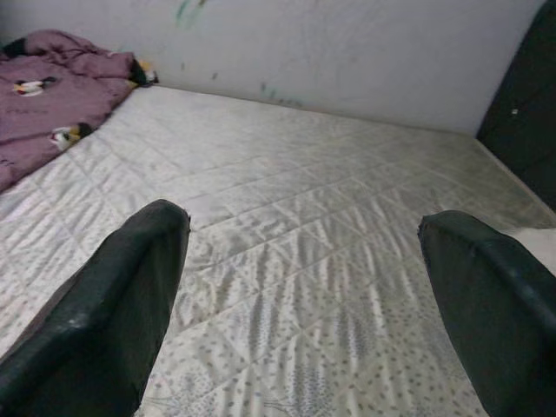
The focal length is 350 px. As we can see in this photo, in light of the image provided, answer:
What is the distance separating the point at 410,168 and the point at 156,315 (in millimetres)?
1067

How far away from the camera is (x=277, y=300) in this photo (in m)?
0.574

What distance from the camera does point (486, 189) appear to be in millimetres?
1009

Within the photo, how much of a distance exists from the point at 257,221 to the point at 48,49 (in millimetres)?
1038

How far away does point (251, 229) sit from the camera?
2.335 ft

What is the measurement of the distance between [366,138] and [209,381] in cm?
94.6

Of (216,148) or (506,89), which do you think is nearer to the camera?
(216,148)

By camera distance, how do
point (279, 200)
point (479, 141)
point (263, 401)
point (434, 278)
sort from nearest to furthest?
point (434, 278), point (263, 401), point (279, 200), point (479, 141)

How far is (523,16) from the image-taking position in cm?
112.9

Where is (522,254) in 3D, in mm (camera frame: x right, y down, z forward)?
(49, 10, 70)

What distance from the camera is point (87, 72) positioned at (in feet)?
3.870

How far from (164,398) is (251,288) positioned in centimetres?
20.8

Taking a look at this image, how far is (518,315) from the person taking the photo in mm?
64

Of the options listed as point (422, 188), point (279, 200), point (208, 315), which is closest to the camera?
point (208, 315)

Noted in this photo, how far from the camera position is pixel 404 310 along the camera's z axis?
23.51 inches

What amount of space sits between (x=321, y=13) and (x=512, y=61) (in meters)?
0.669

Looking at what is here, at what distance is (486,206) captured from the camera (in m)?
0.931

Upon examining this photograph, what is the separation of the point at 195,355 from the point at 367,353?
0.248 m

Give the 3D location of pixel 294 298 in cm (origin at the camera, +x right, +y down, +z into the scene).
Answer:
(2.8, 15.4, 58.2)

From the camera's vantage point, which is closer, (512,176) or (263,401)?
(263,401)

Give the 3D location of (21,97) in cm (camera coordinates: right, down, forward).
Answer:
(-71.2, -29.9, 98.6)

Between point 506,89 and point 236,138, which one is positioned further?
point 506,89

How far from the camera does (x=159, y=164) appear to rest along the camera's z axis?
34.03 inches
